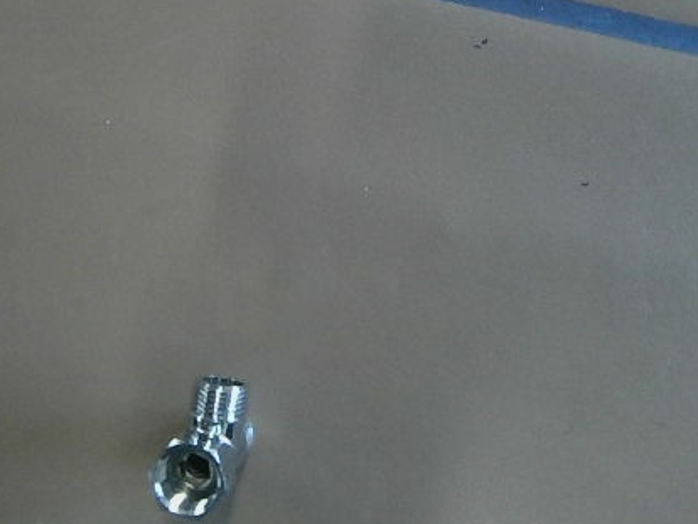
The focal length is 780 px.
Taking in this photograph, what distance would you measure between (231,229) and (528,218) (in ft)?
0.372

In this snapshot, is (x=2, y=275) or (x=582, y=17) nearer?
(x=582, y=17)

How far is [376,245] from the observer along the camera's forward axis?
0.983ft

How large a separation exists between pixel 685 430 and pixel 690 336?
3.4cm

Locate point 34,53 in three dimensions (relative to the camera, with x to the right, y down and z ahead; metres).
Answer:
(-0.128, -0.085, 0.307)

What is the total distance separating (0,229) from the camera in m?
0.311

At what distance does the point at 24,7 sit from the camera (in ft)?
1.005

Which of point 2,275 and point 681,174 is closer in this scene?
point 681,174

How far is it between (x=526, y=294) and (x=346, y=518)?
0.360ft

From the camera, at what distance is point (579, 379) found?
0.971 ft

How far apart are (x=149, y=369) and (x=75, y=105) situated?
0.110 metres

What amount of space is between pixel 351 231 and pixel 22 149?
13.8 centimetres

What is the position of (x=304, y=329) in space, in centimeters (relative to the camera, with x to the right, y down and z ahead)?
(-1.7, 2.6, 30.3)

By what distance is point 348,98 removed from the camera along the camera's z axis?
11.73 inches

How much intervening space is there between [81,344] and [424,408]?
0.138m

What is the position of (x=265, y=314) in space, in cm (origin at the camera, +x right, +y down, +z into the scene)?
(-3.3, 2.0, 30.4)

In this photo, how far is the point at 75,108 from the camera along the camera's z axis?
0.306 m

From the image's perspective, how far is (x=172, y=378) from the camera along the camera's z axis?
1.009ft

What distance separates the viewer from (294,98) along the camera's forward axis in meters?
0.299

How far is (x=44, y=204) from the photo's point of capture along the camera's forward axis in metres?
0.309
